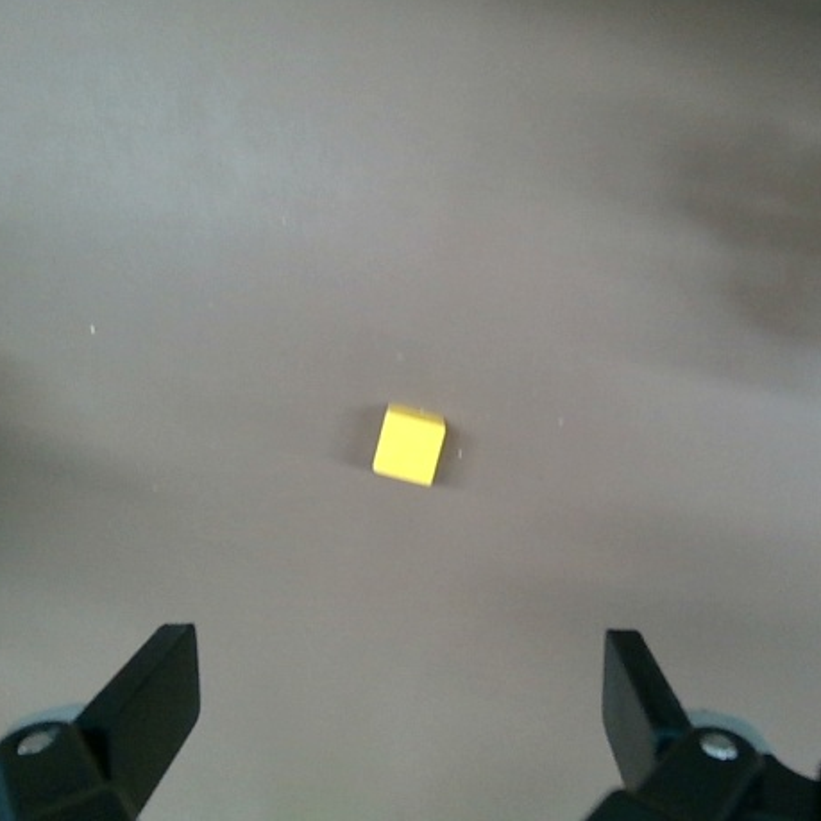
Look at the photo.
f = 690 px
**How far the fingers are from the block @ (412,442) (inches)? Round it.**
The block @ (412,442) is located 16 in from the end effector's fingertips.

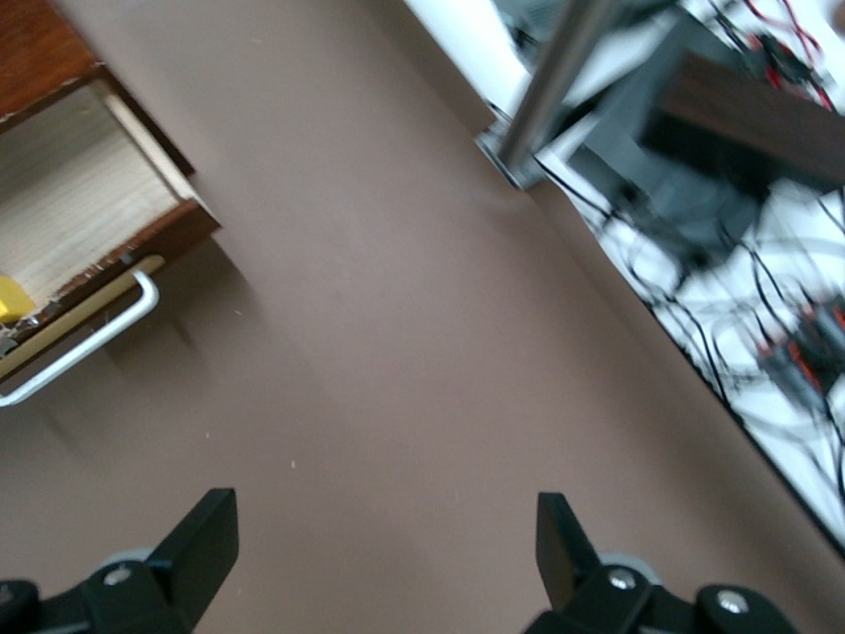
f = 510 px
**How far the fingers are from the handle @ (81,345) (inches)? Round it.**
The handle @ (81,345) is located 17 in from the end effector's fingertips.

